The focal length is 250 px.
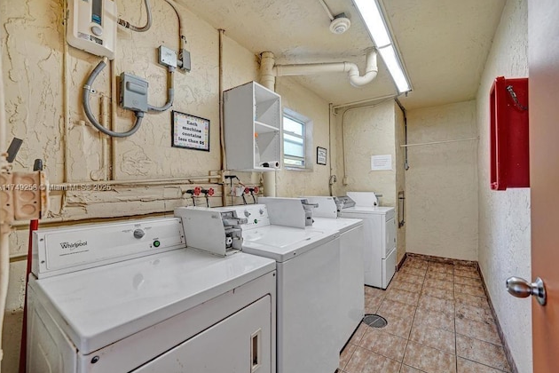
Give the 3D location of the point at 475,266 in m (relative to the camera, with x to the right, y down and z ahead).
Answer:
(2.94, 1.21, 3.70)

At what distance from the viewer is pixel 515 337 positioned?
164cm

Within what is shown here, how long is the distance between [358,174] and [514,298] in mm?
2456

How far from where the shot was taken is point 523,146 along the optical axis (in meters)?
0.91

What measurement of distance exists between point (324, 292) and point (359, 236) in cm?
89

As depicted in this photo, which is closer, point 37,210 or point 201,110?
point 37,210

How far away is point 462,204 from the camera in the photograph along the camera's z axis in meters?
3.85

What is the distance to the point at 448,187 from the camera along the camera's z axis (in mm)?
3954

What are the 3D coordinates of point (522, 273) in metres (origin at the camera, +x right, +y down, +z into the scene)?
(1.49, 0.54, 1.51)

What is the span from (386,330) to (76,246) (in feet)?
7.61

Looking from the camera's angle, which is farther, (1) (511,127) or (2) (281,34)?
(2) (281,34)

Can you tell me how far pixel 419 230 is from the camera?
4207 mm

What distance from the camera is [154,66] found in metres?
1.63

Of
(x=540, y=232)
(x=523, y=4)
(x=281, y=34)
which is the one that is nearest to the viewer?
(x=540, y=232)

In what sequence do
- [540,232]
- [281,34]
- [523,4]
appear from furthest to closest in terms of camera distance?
[281,34] → [523,4] → [540,232]

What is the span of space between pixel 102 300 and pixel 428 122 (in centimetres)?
475

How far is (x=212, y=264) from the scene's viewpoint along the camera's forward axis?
3.57ft

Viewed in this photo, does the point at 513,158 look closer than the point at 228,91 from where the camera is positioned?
Yes

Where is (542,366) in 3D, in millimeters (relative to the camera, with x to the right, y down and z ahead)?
(715, 489, 668)

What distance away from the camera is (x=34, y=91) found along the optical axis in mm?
1163

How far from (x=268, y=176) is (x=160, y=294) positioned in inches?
66.4

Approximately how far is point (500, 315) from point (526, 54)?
1972mm

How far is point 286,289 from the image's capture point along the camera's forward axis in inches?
45.9
